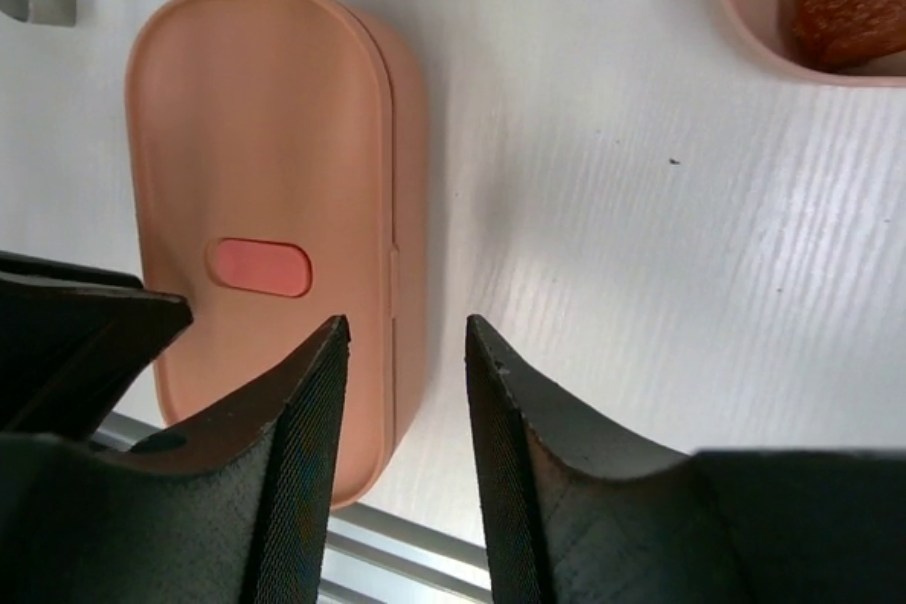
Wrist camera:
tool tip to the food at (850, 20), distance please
approx 15 centimeters

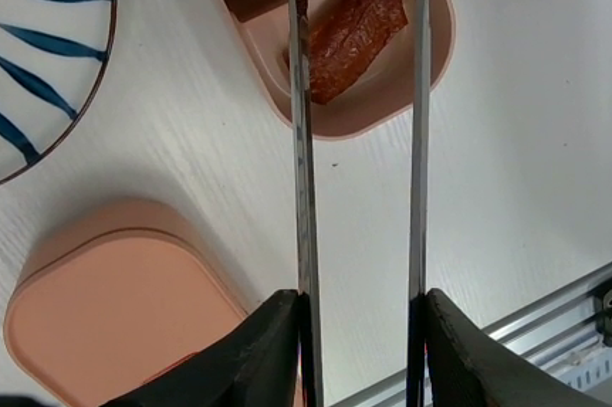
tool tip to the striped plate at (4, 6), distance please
approx 21 centimeters

